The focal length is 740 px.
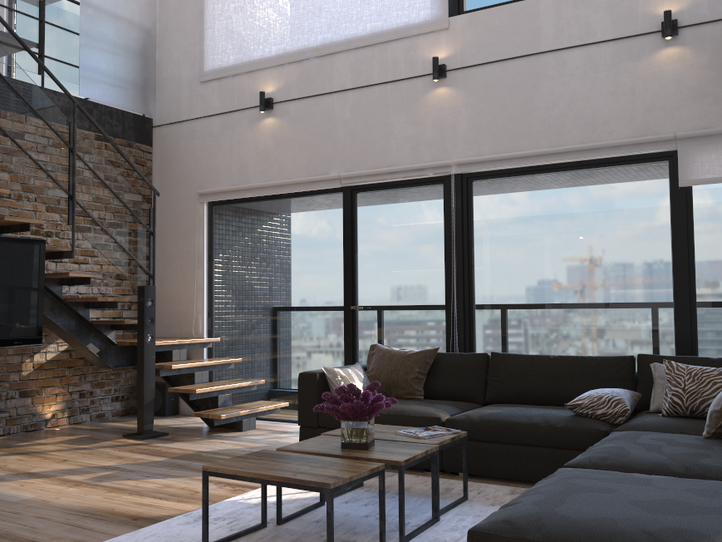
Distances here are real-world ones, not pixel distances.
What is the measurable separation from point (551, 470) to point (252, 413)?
289 centimetres

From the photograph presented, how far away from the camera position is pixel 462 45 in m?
5.77

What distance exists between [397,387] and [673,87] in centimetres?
277

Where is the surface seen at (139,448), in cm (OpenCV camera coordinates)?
(-162, 129, 539)

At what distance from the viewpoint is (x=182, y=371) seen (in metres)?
6.23

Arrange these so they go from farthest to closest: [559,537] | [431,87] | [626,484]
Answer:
[431,87] > [626,484] > [559,537]

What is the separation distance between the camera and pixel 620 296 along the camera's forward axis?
517cm

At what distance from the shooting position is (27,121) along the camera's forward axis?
5.17m

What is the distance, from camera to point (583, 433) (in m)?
3.98

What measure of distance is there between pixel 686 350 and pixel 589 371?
2.50ft

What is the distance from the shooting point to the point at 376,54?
6.16 metres

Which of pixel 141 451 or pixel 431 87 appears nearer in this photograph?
pixel 141 451

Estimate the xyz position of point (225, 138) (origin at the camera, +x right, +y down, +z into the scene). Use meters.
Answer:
(-1.28, -1.26, 6.98)

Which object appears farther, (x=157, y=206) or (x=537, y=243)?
(x=157, y=206)

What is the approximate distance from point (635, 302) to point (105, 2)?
5426 mm

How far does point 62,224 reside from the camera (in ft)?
21.4

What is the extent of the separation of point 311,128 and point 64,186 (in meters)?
2.13

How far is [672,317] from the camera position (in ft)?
16.4

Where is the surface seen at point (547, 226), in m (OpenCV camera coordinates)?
(1.38, -0.33, 5.45)

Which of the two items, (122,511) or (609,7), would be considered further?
(609,7)

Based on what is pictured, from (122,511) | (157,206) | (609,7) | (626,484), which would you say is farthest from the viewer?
(157,206)

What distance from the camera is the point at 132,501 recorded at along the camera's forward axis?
12.8ft

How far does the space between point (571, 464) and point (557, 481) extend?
429 mm
